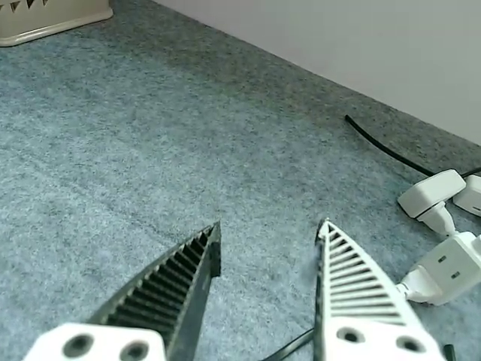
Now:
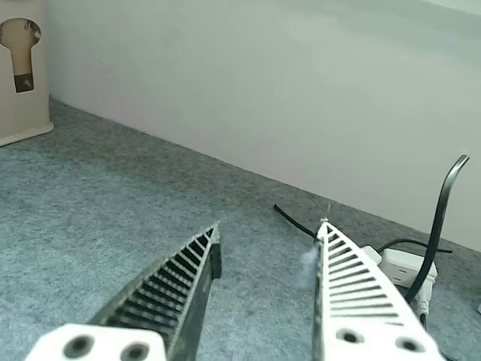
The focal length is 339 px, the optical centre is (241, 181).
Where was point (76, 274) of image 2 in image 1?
[143, 168]
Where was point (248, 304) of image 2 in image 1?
[312, 215]
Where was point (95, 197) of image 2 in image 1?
[157, 92]
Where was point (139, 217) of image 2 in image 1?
[202, 117]
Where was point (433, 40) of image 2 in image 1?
out of view
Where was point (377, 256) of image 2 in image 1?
[461, 181]
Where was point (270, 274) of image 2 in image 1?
[337, 189]
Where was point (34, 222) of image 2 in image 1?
[100, 113]
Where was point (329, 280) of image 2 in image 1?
on the gripper
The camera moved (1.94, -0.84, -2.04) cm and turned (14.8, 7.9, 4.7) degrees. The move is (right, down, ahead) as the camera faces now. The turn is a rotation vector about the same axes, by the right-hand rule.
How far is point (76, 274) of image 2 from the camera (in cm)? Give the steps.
Same point in image 1: (143, 168)
Lens distortion: small
With the camera's turn undone = (143, 168) rotated by (-14.8, -7.9, -4.7) degrees = (89, 269)
Parallax in x = 89 - 76 = 13 px
Pixels from centre = 89 - 241 = -152 px
Depth = (focal length · move right - pixels from centre · move ahead) / parallax = (339 · 1.94 - (-152) · (-2.04)) / 13 = (657.66 - 310.08) / 13 = 347.58 / 13 = 26.7 cm
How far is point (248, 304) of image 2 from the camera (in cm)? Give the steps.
Same point in image 1: (312, 215)
Lens distortion: small
With the camera's turn undone = (312, 215) rotated by (-14.8, -7.9, -4.7) degrees = (273, 302)
Parallax in x = 273 - 248 = 25 px
Pixels from centre = 273 - 241 = 32 px
Depth = (focal length · move right - pixels from centre · move ahead) / parallax = (339 · 1.94 - 32 · (-2.04)) / 25 = (657.66 - (-65.28)) / 25 = 722.94 / 25 = 28.9 cm
